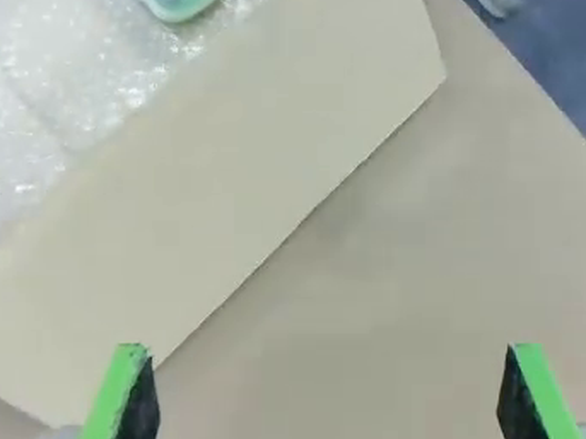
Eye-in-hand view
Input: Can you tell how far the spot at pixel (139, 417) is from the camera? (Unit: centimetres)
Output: I'd estimate 12.5 cm.
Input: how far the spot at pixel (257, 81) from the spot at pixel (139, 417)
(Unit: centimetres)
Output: The distance is about 22.0 cm.
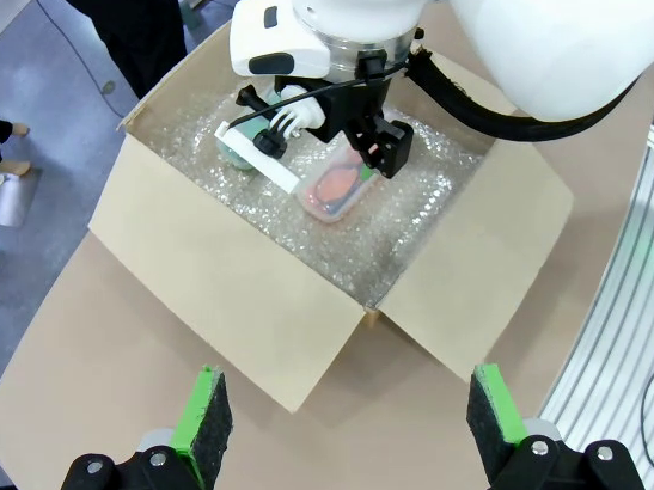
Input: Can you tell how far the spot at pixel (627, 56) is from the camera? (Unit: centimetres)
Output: I'd estimate 15.9 cm.
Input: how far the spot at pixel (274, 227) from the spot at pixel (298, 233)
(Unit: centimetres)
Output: The distance is about 2.9 cm.
